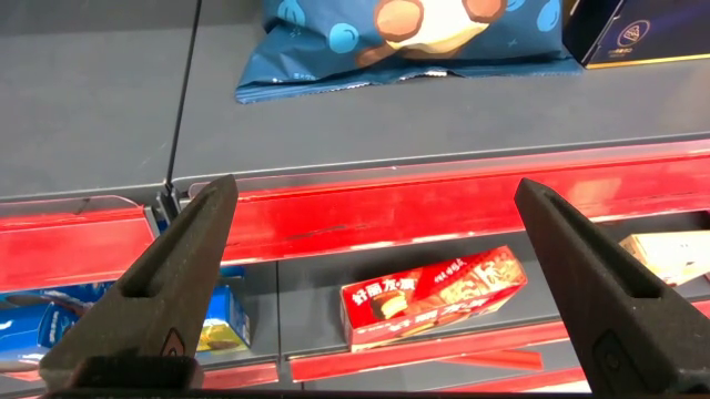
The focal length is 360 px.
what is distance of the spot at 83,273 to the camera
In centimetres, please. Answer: Looks like 18.4 centimetres.
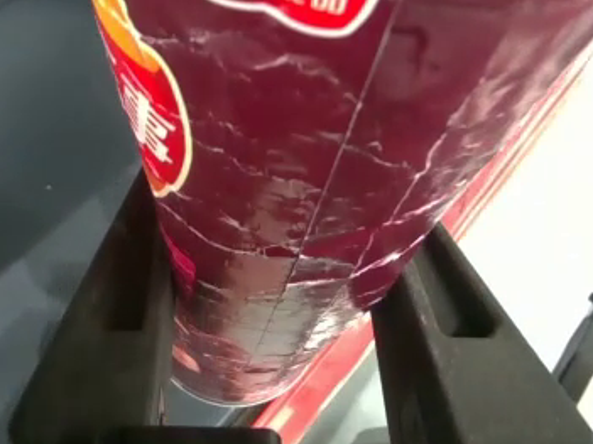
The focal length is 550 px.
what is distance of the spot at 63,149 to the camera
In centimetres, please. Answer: Looks like 30.9 centimetres.
